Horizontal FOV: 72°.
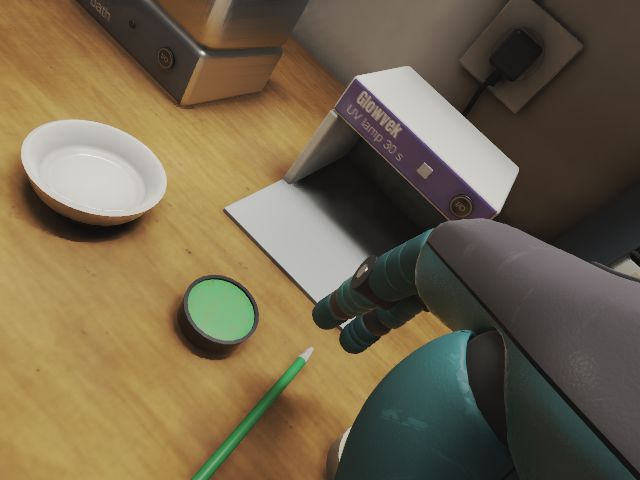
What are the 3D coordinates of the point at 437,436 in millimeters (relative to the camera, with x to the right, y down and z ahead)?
(20, 34, 75)

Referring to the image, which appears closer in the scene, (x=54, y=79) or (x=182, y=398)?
(x=182, y=398)

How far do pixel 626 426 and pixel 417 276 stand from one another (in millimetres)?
68

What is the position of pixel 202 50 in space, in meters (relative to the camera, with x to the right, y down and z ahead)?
(-0.084, -0.135, 0.313)

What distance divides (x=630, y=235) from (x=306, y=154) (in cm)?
26.6

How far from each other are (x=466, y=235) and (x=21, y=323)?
0.605 ft

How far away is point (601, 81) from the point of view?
0.430 meters

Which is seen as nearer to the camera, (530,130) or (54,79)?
(54,79)

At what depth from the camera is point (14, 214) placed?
0.706 ft

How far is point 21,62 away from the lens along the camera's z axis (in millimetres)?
280

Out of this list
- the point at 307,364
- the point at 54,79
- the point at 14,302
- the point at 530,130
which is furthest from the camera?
the point at 530,130

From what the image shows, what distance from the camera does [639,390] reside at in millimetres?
53

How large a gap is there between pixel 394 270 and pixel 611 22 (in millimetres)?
417

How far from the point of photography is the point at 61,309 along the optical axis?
20.0 centimetres

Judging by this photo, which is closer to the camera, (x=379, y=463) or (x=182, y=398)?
(x=379, y=463)

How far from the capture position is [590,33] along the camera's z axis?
0.420 meters

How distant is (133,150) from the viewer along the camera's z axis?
0.854 feet

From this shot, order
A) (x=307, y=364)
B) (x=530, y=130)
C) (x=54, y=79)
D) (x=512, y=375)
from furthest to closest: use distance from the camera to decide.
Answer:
1. (x=530, y=130)
2. (x=54, y=79)
3. (x=307, y=364)
4. (x=512, y=375)

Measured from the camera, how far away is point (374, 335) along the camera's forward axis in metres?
0.194

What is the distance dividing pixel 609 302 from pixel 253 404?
0.620 feet

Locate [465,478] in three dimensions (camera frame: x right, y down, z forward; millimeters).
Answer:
(24, 40, 74)

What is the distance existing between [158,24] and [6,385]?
25.8 cm

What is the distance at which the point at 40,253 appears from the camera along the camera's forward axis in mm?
210
